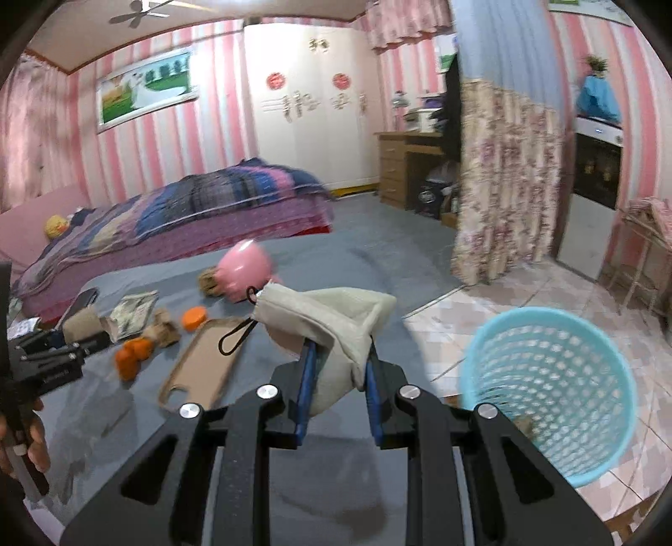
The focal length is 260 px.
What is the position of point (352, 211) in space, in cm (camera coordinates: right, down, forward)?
(15.0, -61.1, 240.2)

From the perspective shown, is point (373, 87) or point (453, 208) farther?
point (373, 87)

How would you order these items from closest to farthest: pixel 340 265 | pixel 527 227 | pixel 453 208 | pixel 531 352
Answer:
1. pixel 531 352
2. pixel 340 265
3. pixel 527 227
4. pixel 453 208

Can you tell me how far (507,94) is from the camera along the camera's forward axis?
2.299 feet

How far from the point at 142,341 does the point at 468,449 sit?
370mm

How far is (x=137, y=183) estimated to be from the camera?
2249mm

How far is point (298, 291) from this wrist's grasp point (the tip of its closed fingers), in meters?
0.260

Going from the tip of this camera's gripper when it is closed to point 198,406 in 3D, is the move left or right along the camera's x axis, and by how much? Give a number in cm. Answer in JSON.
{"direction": "left", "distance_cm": 4.3}

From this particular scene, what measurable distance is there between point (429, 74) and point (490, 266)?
2184mm

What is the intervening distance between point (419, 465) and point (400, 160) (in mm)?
2419

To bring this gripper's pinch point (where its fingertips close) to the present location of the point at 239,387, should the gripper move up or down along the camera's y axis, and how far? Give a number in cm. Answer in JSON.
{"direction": "down", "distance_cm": 7.9}

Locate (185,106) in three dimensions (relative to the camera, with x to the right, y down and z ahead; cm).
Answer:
(-176.1, -197.3, 214.5)

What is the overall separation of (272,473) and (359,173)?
3107mm

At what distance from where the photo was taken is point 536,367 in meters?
0.297

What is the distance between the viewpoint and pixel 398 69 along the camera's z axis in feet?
7.291

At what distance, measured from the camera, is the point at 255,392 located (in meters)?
0.074

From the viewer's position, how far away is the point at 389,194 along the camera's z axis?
246.1 cm

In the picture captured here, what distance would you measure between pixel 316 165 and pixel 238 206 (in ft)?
5.753

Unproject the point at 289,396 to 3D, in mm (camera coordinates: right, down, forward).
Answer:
(-16, 39, 77)

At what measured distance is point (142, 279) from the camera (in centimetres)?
44.7

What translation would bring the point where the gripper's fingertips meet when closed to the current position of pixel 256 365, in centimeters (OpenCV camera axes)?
(-8.9, 6.2, 13.4)

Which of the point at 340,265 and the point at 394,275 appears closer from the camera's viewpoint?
the point at 340,265

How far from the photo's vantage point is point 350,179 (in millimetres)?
2914

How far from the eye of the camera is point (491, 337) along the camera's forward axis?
0.890 feet

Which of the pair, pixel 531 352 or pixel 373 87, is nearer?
pixel 531 352

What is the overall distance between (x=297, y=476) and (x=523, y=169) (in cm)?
135.7

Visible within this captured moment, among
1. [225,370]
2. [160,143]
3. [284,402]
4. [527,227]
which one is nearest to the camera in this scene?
[284,402]
